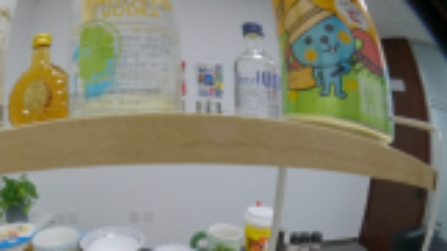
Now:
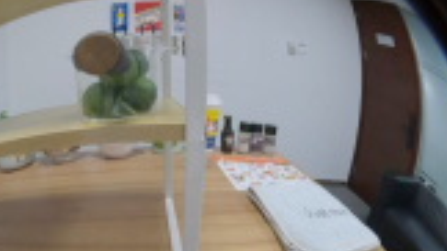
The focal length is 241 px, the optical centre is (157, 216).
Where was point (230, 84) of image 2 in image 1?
hidden
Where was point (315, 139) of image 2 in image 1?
[330, 201]
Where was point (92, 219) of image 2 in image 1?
out of view
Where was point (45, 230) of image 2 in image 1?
out of view
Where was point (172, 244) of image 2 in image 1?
out of view
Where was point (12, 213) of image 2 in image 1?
out of view
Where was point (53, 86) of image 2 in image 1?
hidden
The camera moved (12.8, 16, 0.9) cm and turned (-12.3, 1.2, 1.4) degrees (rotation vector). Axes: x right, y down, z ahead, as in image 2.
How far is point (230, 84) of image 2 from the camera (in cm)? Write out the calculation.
Match in image 1: hidden, so can't triangulate
Depth by eye ≈ 171.3 cm
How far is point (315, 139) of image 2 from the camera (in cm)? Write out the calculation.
Match in image 1: (330, 201)
Lens distortion: too large to triangulate
Depth by eye ≈ 197.4 cm
